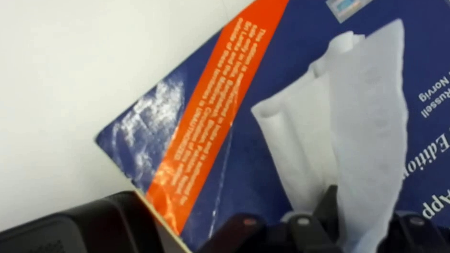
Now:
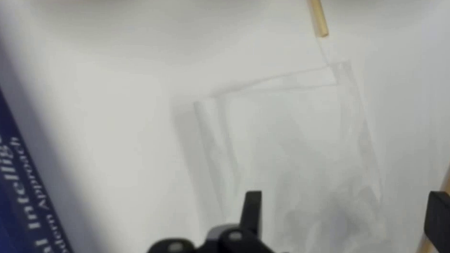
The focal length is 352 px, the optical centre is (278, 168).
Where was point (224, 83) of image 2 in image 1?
out of view
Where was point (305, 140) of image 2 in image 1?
out of view
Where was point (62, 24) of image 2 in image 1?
out of view
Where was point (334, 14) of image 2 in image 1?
out of view
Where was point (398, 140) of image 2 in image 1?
out of view
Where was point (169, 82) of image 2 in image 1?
out of view
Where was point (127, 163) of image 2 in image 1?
out of view
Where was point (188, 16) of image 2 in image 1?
out of view
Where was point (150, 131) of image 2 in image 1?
out of view
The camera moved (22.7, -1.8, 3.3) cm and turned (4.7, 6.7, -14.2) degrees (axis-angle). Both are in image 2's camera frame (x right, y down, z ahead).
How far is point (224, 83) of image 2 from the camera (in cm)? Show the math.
Same point in image 1: out of view, so can't triangulate
Depth ≈ 21.6 cm
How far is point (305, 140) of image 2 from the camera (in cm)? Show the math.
Same point in image 1: out of view, so can't triangulate
Depth ≈ 22.1 cm
